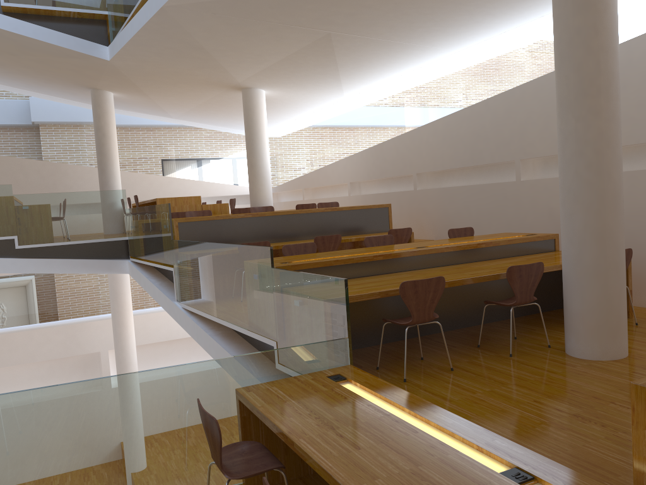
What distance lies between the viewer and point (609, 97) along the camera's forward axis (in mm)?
3899

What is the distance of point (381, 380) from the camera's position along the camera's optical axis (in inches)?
126

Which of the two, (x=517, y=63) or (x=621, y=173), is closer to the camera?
(x=621, y=173)

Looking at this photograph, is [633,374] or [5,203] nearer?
[633,374]

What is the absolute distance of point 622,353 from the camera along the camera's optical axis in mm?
4037

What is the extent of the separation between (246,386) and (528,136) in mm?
5038

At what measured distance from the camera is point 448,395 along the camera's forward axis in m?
3.54

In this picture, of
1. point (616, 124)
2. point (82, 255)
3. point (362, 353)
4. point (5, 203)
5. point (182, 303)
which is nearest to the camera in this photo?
point (616, 124)

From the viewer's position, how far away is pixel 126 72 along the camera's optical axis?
9611mm

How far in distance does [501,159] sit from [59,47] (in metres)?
6.84

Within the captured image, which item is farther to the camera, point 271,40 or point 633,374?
point 271,40

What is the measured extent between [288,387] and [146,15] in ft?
17.8

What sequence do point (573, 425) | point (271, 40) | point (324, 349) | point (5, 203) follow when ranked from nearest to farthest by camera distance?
1. point (573, 425)
2. point (324, 349)
3. point (271, 40)
4. point (5, 203)

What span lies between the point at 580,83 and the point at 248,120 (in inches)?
283

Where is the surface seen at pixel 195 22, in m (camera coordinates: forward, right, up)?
(6.67, -1.52, 2.62)

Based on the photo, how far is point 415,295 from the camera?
3.87m

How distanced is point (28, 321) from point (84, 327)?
1198mm

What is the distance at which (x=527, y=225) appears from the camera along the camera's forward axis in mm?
6930

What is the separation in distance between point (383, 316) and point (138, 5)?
527 cm

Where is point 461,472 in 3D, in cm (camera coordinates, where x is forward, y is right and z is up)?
(207, 51, -85)

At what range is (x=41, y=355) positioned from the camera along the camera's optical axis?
12.6 meters

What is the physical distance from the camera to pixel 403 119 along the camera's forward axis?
30.5 feet

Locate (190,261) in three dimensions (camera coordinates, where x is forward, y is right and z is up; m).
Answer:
(6.30, -1.49, -0.22)
